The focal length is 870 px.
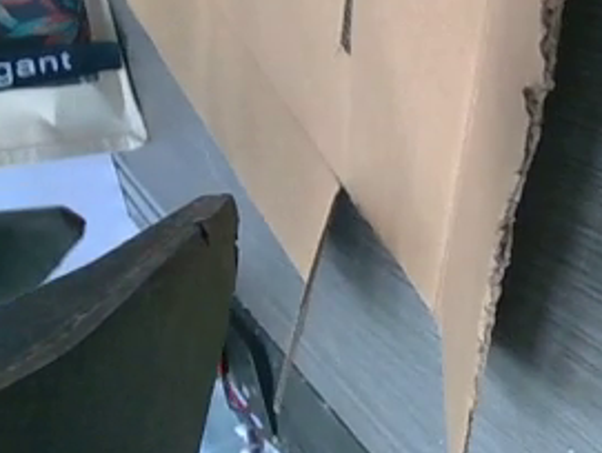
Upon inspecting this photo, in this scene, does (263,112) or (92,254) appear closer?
(263,112)

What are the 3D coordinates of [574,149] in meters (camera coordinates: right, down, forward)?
(0.059, -0.016, 0.181)

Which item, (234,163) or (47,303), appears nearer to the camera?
(47,303)

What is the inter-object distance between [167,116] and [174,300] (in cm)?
46.1

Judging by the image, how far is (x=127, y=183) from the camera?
839 millimetres

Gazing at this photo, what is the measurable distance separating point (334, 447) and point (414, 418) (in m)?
0.133

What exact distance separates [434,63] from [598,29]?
0.066 meters

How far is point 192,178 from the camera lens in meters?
0.566

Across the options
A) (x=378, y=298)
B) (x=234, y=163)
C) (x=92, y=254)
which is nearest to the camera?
(x=378, y=298)

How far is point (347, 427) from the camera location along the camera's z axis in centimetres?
43.3

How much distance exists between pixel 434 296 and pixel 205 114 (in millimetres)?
215

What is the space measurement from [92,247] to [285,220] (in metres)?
0.577

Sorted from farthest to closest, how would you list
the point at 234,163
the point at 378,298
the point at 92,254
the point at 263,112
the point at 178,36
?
1. the point at 92,254
2. the point at 178,36
3. the point at 234,163
4. the point at 263,112
5. the point at 378,298

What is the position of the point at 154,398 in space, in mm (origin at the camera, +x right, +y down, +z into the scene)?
(-18, 21, 116)

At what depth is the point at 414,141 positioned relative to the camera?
0.248 m

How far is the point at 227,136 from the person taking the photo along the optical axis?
42.1cm

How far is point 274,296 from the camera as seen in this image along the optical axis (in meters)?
0.474

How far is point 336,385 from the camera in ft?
1.385

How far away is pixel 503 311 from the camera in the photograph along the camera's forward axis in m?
0.240

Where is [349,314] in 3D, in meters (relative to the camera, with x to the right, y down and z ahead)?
(0.021, 0.035, 0.367)

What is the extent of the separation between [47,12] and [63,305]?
21.41 inches

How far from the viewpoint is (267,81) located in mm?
352
